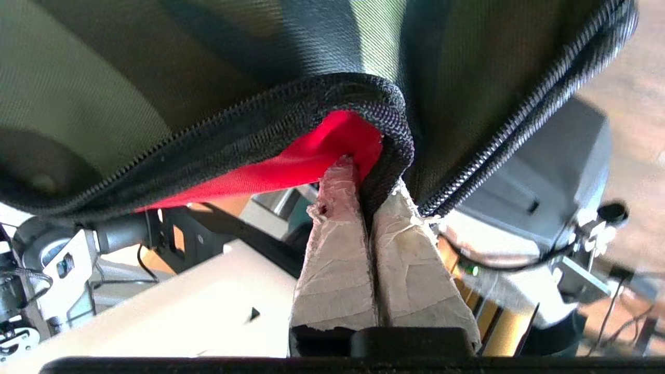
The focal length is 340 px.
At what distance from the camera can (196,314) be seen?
339 mm

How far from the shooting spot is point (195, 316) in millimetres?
336

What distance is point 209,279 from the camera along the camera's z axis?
1.238ft

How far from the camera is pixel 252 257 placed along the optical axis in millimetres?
406

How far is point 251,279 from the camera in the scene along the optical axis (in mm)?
381

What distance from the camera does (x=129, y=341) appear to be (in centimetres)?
30.9

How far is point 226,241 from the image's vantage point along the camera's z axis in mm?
428

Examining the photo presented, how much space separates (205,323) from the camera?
1.087 ft

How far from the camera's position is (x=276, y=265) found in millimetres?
400
